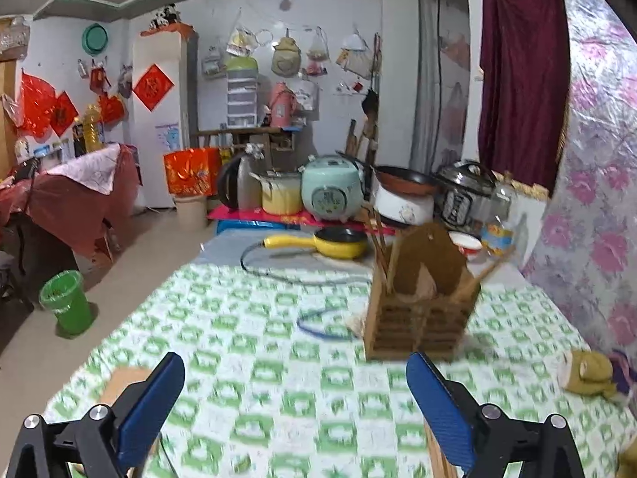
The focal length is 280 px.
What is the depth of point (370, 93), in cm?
189.5
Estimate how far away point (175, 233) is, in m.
1.969
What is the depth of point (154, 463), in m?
0.212
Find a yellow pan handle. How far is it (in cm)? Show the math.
Location: (276, 241)
Endpoints: (263, 241), (314, 241)
Span in the image = 314 - 263 = 51 px
Physical span ≈ 13.5 cm
Depth = focal length * physical span / span in the image = 280 * 13.5 / 51 = 74.1 cm
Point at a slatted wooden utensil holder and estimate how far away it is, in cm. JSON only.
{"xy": [403, 324], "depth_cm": 34.6}
